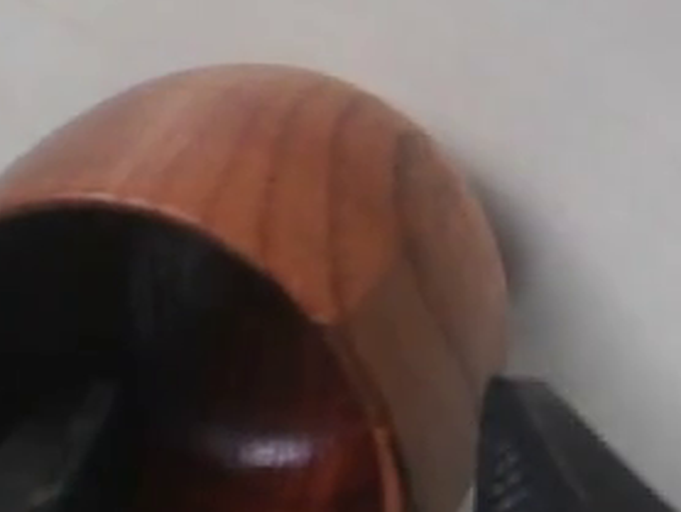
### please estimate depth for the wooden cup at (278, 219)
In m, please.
0.124 meters

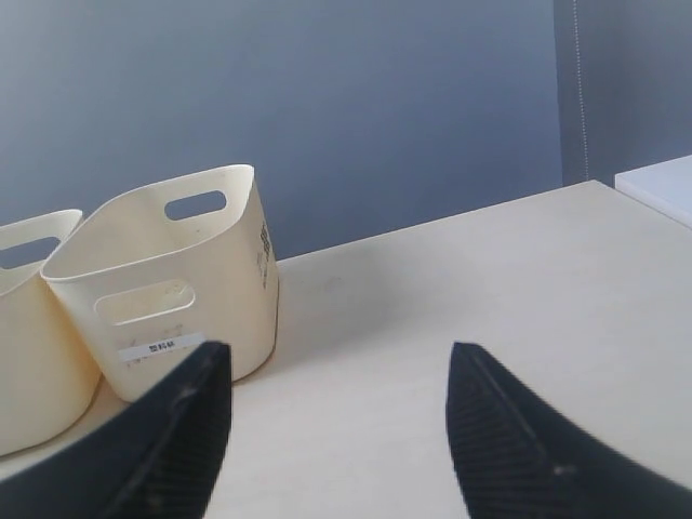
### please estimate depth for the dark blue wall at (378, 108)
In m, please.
0.935 meters

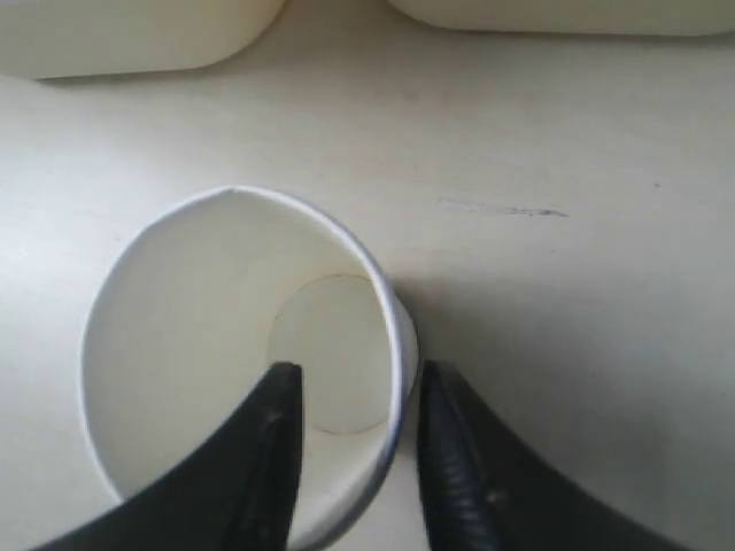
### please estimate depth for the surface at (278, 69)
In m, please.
0.215 meters

